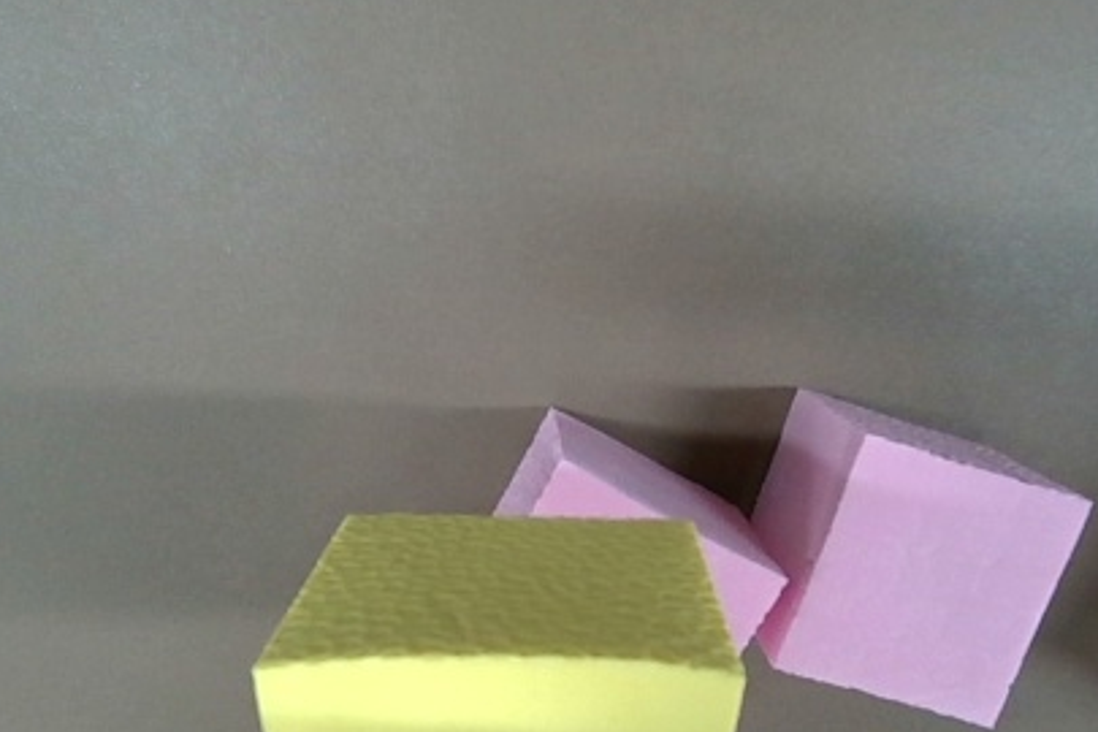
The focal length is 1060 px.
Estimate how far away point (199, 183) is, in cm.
28.3
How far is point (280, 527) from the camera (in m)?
0.305
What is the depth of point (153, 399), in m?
0.295
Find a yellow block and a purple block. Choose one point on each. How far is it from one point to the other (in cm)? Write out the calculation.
Yellow block: at (500, 695), depth ≈ 12.6 cm
Purple block: at (923, 546), depth ≈ 25.2 cm
Gap in the image plane ≈ 9.3 cm
Depth gap = 25.2 − 12.6 = 12.6 cm
Distance = √(gap in the image plane² + depth gap²) = √(9.3² + 12.6²) = 15.7 cm
